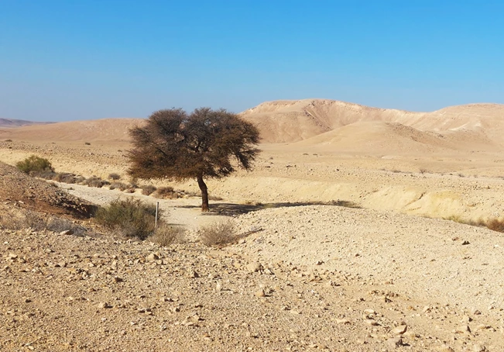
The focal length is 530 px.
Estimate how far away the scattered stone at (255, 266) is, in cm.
1101.6
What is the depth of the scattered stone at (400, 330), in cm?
778.5
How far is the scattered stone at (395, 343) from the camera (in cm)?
727.9
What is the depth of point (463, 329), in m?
8.121
